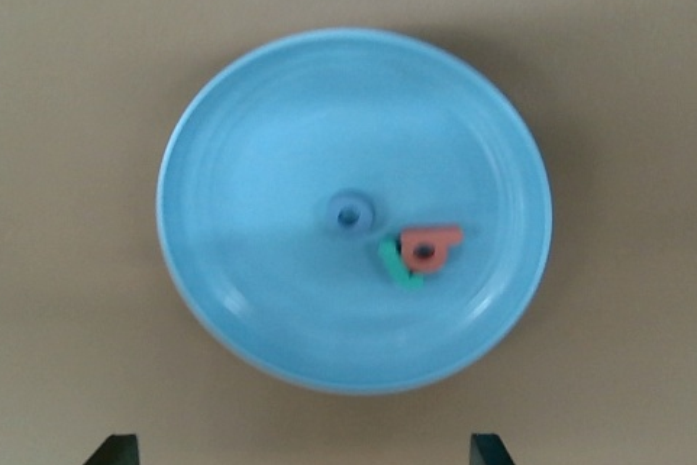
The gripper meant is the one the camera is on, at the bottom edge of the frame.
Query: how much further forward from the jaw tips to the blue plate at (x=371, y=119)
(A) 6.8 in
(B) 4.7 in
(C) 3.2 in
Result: B
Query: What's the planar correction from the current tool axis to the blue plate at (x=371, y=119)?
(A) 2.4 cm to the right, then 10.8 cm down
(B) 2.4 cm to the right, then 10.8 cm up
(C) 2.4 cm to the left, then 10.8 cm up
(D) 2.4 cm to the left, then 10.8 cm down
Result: B
